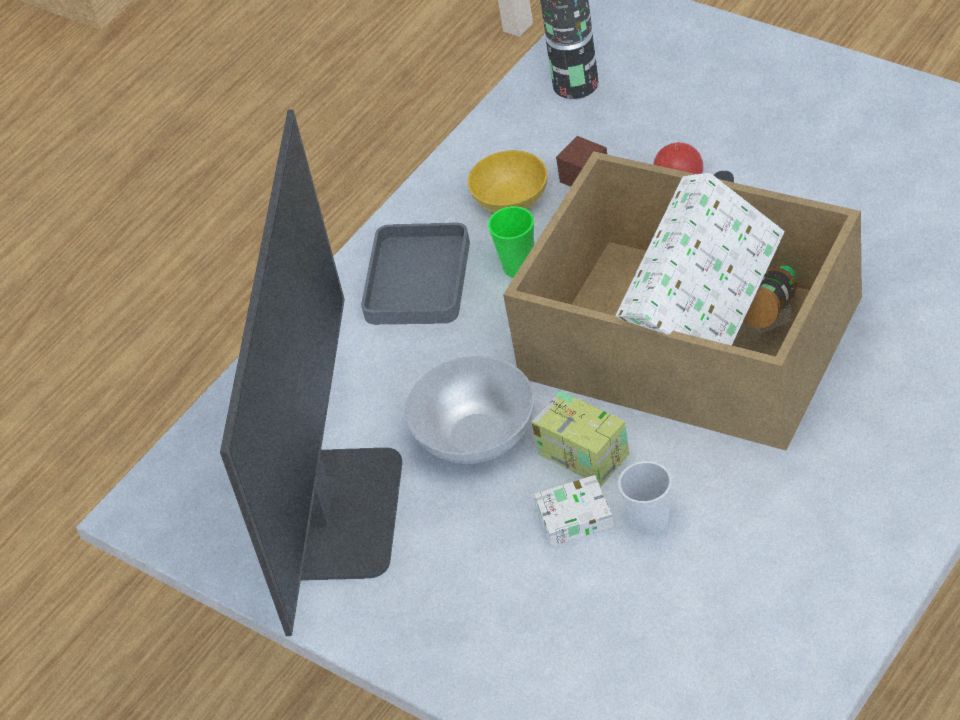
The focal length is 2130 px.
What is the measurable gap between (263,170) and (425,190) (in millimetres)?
1089

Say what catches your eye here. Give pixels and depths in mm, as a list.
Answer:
- monitor [296, 410]: 2675 mm
- cup [512, 237]: 3070 mm

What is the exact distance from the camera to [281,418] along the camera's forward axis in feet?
8.520

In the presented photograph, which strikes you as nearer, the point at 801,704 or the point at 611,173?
the point at 801,704

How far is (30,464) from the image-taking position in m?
3.868

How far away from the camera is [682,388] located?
2.856 meters

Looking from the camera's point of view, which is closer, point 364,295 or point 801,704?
point 801,704

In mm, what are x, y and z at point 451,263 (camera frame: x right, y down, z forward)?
(-43, -144, 3179)

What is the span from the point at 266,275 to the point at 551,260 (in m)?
0.554

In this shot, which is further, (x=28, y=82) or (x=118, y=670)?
(x=28, y=82)

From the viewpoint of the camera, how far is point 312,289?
2790 millimetres

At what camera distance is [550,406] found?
2870 millimetres

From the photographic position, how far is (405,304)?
313.5 cm

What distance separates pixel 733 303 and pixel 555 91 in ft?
2.275

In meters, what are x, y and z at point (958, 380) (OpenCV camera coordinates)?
(0.650, 0.028, 2.892)

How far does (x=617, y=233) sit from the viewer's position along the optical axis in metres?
3.140

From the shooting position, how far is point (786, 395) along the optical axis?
2784mm

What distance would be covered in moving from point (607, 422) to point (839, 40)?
1.768 meters
